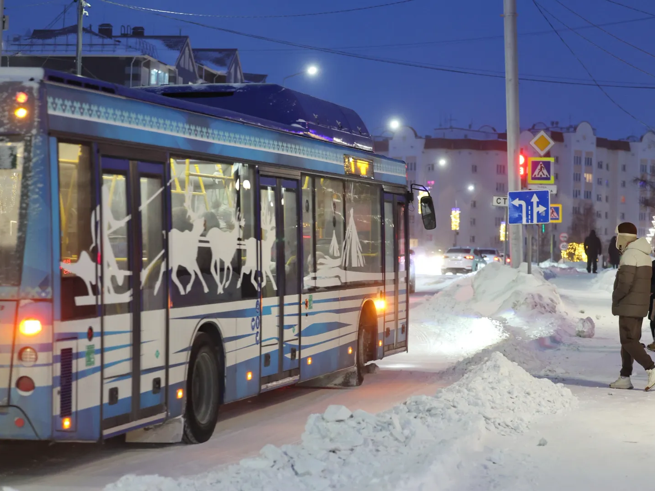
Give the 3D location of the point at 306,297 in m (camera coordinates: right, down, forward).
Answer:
(-0.23, 0.59, 12.28)

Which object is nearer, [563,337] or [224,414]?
[224,414]

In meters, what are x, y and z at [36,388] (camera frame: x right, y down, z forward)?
(-2.00, 0.98, 7.51)

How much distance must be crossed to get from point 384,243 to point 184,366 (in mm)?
6246

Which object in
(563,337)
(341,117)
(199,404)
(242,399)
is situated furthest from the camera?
(563,337)

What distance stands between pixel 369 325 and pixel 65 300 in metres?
7.58

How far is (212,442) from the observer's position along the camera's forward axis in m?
9.96

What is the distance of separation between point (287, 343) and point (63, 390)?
14.2ft

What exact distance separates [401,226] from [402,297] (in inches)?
42.2

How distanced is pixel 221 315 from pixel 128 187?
196 cm

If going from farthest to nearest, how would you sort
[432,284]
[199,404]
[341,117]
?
1. [432,284]
2. [341,117]
3. [199,404]

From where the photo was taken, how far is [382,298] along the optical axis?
1515 centimetres

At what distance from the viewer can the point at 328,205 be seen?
13.1 meters

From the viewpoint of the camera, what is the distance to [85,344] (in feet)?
25.7

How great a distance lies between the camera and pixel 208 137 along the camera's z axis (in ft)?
32.9

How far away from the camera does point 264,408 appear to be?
489 inches

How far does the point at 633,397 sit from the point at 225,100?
600 centimetres

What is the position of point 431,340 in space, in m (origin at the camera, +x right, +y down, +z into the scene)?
(2.06, 1.88, 21.56)

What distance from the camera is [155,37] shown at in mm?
74699

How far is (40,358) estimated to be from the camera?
750 centimetres

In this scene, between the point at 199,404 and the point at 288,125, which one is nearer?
the point at 199,404

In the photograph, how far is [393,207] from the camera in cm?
1562

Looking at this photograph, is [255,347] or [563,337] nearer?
[255,347]
